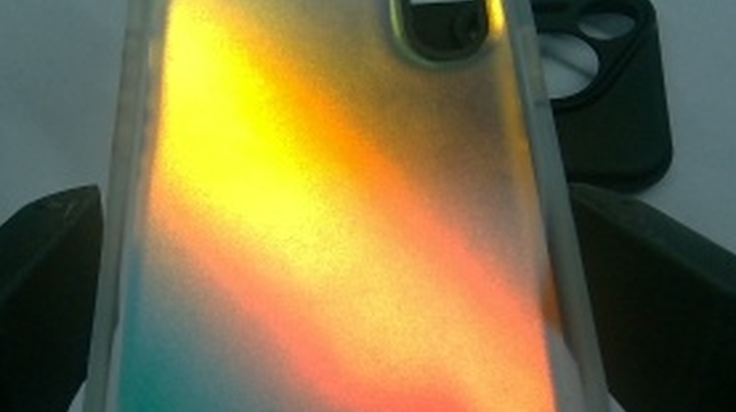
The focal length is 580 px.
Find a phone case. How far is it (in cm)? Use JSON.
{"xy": [346, 400], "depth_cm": 7.5}
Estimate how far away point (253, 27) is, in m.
0.096
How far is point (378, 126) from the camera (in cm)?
8.8
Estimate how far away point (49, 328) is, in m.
0.076
